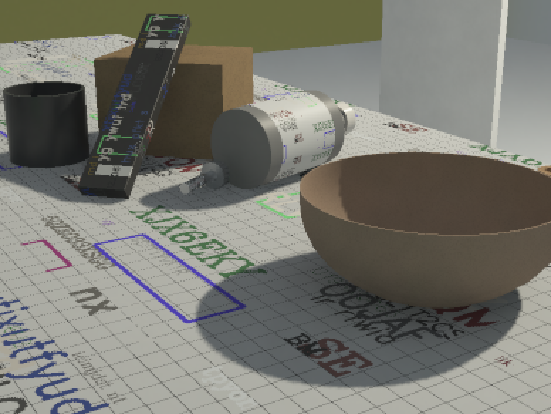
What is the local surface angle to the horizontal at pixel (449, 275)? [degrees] 71
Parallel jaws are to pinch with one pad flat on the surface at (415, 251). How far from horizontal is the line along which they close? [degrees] 5
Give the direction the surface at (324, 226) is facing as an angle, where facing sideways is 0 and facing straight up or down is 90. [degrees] 4
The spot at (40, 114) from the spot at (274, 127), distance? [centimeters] 22
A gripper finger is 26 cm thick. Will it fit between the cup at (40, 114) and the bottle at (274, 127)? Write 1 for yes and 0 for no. 0
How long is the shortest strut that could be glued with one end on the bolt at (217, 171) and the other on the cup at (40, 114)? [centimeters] 14
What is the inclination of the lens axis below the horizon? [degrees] 19
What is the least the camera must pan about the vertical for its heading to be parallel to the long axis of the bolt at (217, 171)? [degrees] 29
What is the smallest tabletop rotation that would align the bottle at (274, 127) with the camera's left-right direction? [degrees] 50
